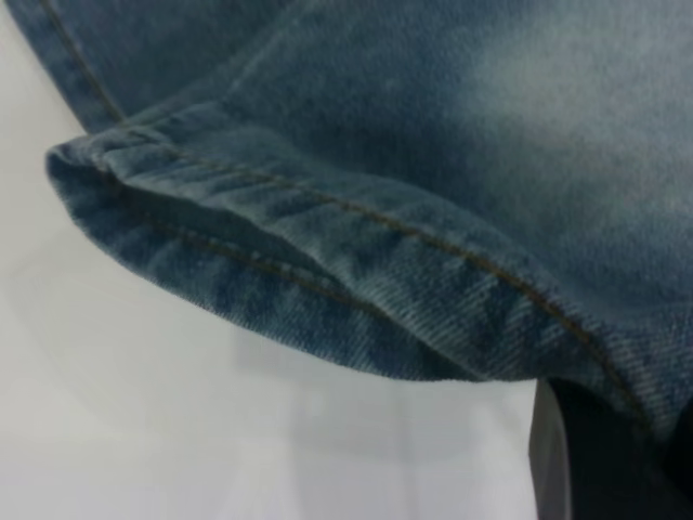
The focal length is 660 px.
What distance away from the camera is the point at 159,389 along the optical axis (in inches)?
11.53

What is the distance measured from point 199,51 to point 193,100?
0.023 metres

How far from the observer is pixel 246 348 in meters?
0.292

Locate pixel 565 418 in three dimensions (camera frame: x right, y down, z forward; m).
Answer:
(0.033, 0.023, 0.103)

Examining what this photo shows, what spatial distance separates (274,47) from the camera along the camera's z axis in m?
0.265

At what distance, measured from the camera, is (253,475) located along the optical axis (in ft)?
0.983

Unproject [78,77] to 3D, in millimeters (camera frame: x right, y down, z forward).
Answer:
(-112, -78, 273)

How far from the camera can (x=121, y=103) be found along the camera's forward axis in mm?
272

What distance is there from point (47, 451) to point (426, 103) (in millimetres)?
221

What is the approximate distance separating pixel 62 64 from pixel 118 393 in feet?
0.460

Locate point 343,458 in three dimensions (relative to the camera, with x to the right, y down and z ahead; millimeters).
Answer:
(-5, 86, 299)

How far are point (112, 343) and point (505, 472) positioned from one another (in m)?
0.184

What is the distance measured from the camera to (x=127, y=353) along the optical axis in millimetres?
291

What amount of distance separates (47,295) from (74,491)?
0.088m

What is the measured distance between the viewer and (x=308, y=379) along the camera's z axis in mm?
295

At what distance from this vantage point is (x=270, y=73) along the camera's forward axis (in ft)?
0.860

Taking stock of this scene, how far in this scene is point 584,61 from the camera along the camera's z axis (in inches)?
9.99

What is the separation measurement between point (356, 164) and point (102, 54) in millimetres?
114
